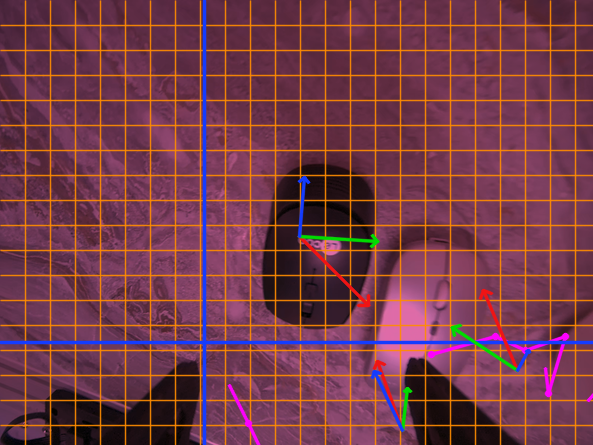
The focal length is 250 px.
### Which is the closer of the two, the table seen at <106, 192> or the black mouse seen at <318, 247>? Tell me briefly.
The black mouse, by the look of it.

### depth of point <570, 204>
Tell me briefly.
Around 12.7 centimeters.

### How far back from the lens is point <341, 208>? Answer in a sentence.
I'd say 11.5 centimeters.

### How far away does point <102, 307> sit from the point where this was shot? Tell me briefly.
19.3 centimeters from the camera.

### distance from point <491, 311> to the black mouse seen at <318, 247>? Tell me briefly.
Looks like 12.4 centimeters.

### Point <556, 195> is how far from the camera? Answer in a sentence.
I'd say 12.6 centimeters.

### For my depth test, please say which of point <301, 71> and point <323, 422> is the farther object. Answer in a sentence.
Point <323, 422> is more distant.

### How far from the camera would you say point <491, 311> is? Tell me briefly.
Estimated at 15.3 centimeters.

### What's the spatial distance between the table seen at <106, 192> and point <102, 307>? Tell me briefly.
Around 9.1 centimeters.

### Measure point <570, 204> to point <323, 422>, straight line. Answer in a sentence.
The distance is about 22.0 centimeters.

